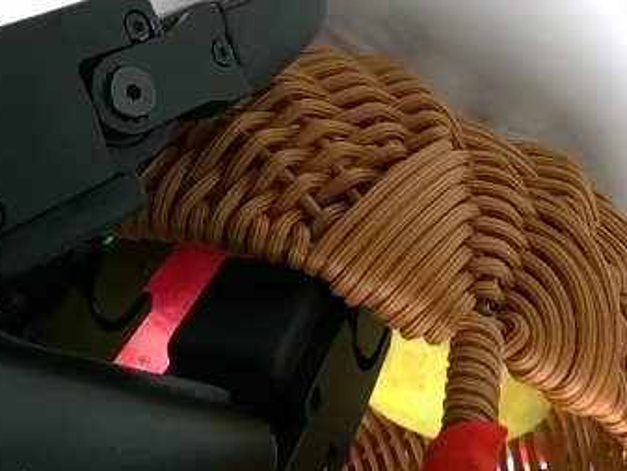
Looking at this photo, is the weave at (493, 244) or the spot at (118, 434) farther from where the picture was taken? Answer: The weave at (493, 244).
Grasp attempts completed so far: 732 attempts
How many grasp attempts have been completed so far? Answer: 732 attempts
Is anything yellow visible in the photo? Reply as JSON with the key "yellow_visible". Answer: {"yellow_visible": true}
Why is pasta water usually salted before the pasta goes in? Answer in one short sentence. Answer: Salting the water seasons the pasta as it cooks.
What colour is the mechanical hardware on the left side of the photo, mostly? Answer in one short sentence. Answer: It is mostly black.
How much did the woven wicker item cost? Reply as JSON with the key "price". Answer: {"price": "can't tell from the photo"}
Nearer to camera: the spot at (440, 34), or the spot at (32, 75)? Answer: The spot at (32, 75).
